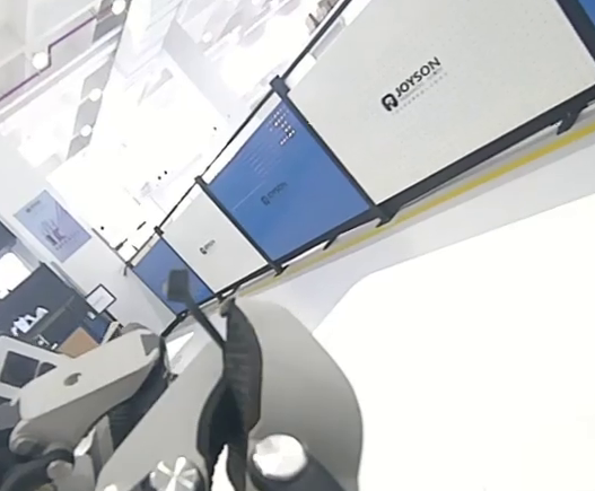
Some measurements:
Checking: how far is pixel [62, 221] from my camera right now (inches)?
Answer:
Depth: 211.0 inches.
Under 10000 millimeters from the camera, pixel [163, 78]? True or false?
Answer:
True.
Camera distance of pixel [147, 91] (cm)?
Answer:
That's 748.0 centimeters.
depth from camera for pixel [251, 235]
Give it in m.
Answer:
4.290 meters or so.
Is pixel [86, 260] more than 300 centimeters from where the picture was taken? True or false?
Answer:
True.
